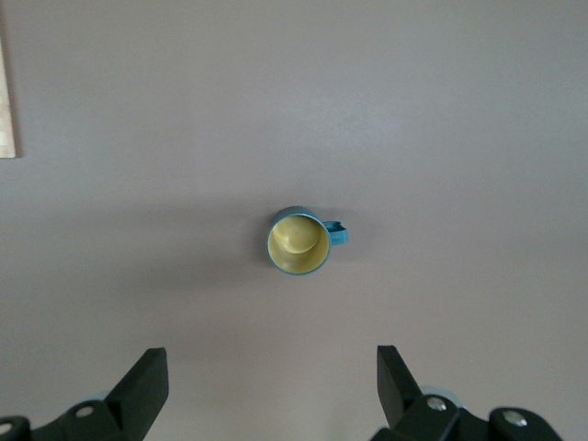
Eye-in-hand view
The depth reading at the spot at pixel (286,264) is 50 centimetres.
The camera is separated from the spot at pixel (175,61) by 50 centimetres.
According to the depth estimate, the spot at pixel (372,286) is 56 centimetres from the camera.
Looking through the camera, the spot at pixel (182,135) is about 52 centimetres away.
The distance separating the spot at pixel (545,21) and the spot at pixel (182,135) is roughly 55 centimetres.
